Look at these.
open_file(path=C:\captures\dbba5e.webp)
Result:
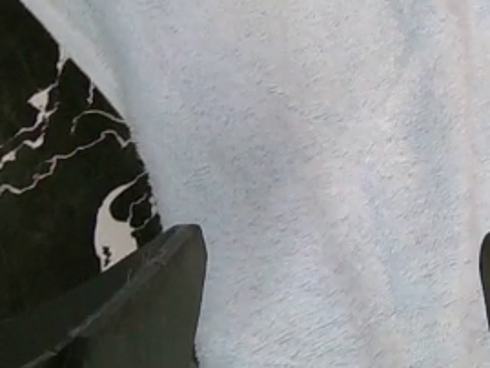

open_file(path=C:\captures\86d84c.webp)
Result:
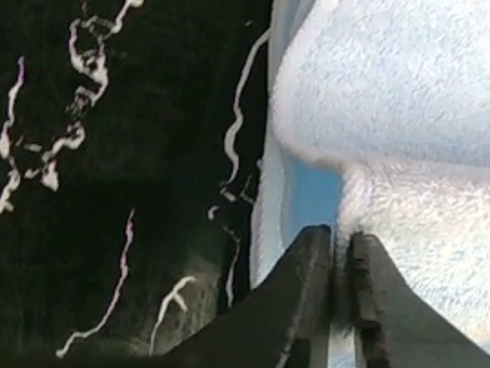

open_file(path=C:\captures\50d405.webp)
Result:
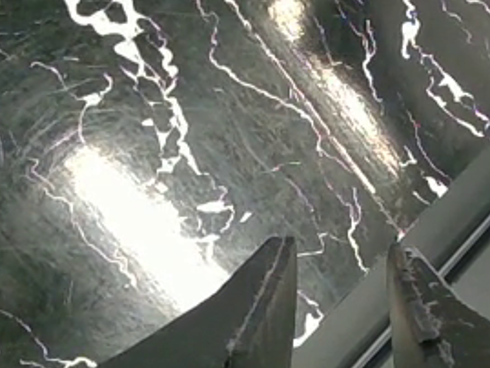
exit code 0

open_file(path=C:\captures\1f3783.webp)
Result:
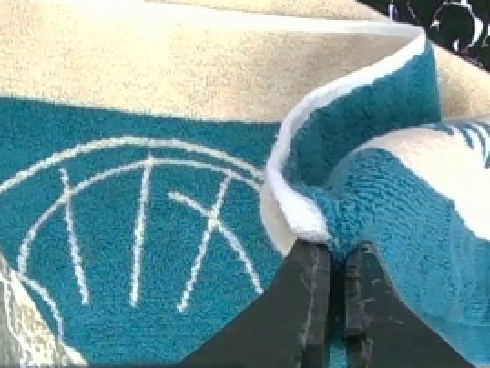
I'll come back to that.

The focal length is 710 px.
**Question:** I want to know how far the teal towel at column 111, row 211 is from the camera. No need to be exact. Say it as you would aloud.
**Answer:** Three hundred thirty millimetres.

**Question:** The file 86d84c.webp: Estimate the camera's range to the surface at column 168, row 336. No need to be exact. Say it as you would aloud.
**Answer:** Two hundred seven millimetres.

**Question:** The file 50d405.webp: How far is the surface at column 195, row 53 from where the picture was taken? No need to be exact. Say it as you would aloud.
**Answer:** Three hundred thirty-six millimetres.

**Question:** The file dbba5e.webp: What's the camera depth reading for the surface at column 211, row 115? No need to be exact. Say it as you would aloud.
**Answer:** Two hundred fifty-six millimetres.

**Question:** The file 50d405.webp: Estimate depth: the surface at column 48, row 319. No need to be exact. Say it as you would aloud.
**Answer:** Three hundred eleven millimetres.

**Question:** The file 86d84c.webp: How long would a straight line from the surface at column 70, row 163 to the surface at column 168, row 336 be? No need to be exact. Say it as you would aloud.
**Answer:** Fifty-five millimetres.

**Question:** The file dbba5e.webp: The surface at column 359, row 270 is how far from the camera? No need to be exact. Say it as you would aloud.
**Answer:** Two hundred seventy-five millimetres.

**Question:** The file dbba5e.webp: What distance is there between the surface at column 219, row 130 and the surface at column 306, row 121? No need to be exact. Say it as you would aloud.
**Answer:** Thirty-four millimetres.

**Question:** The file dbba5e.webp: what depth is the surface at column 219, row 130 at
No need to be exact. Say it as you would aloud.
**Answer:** Two hundred fifty-seven millimetres.

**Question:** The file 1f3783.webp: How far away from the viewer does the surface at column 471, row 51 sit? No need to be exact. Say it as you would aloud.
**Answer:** Three hundred sixty millimetres.

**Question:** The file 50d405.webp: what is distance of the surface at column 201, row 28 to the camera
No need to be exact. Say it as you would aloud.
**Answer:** Three hundred thirty-eight millimetres.

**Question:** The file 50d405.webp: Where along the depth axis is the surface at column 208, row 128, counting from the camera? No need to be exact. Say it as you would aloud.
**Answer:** Three hundred thirty-seven millimetres.

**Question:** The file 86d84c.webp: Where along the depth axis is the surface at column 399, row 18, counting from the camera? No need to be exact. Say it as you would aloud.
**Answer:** Two hundred two millimetres.

